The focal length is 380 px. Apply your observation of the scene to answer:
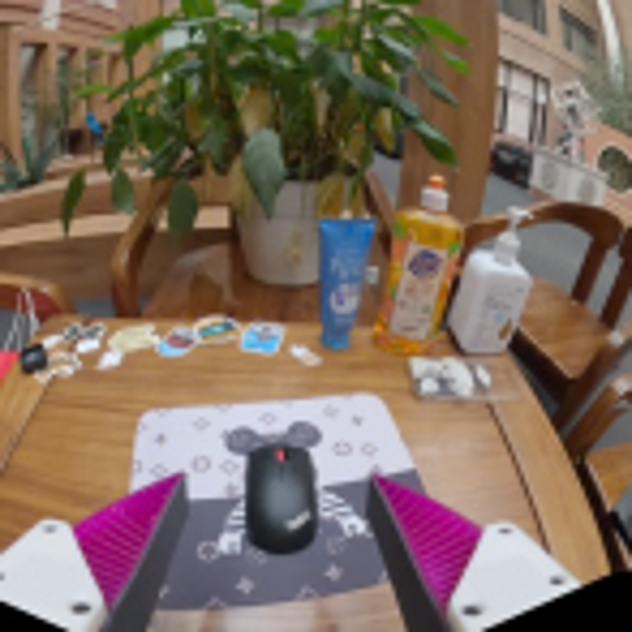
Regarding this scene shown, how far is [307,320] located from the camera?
0.82 metres

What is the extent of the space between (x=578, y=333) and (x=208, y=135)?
42.99 inches

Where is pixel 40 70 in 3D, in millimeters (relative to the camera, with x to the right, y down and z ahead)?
(-3971, -3905, 3509)

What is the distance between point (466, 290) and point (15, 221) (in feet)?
7.66

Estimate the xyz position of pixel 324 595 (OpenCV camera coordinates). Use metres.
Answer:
(0.012, 0.199, 0.215)

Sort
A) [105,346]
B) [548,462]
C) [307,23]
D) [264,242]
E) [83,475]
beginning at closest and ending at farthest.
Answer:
[83,475]
[548,462]
[105,346]
[264,242]
[307,23]

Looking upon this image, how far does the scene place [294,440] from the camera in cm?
34.1

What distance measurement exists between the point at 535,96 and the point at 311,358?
9.16 m

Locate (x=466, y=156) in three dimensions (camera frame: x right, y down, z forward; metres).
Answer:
(0.636, -0.663, 1.374)

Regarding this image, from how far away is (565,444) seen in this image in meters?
0.58

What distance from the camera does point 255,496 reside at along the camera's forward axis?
25.7 cm

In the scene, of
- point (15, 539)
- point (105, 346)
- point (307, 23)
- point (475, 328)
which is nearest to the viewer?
point (15, 539)

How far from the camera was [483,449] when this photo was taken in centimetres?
34.9

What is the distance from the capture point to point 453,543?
0.316ft

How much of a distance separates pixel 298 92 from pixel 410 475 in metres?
0.82

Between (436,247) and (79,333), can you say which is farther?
(79,333)

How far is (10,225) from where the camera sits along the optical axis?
5.374 ft

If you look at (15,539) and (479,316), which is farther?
(479,316)

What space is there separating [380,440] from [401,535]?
253 mm

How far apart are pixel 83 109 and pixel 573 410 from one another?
21.585 ft

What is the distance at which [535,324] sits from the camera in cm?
91.0

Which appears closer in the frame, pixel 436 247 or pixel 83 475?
pixel 83 475

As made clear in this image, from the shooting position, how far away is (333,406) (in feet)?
1.26
